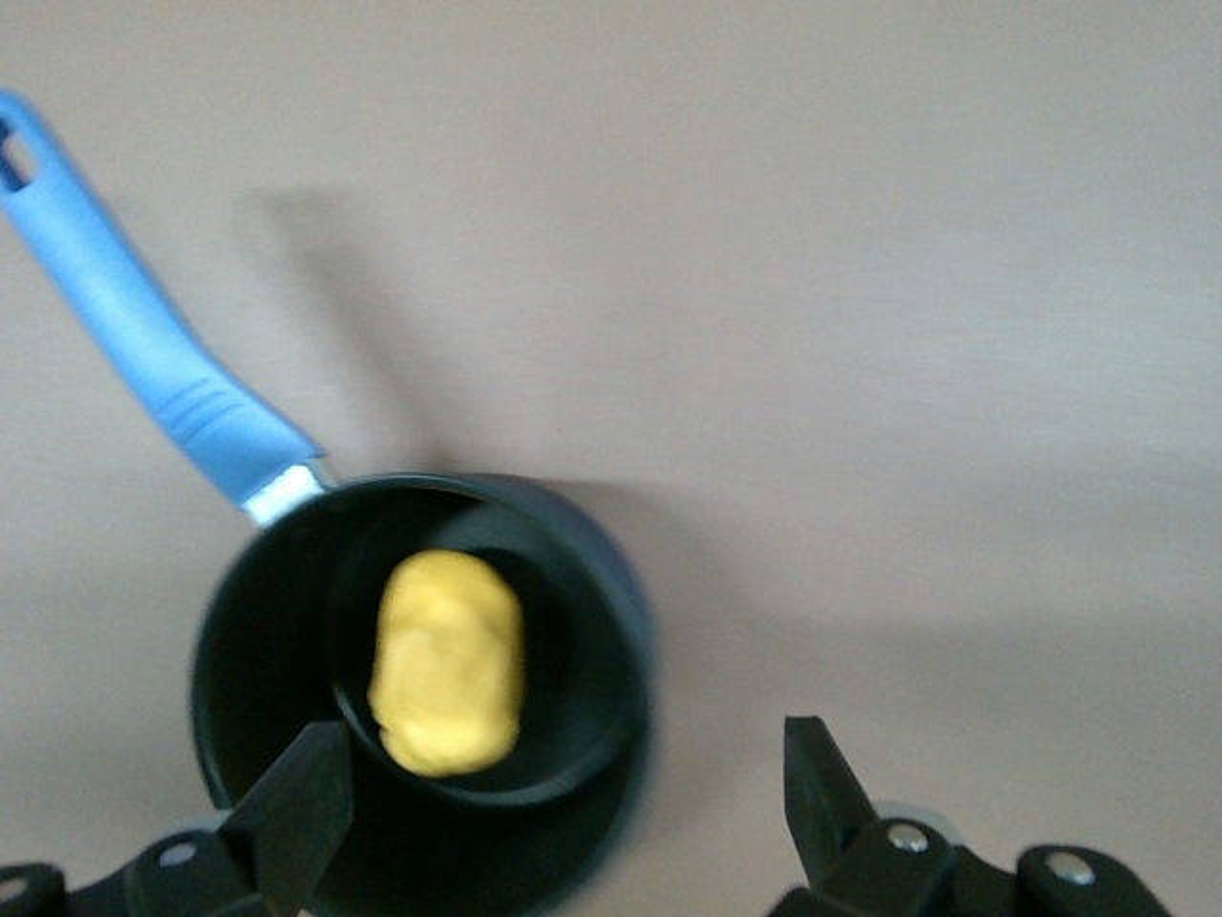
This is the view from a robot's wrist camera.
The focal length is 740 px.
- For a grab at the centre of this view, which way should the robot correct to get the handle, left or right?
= left
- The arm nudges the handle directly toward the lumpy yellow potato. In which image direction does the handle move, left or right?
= right
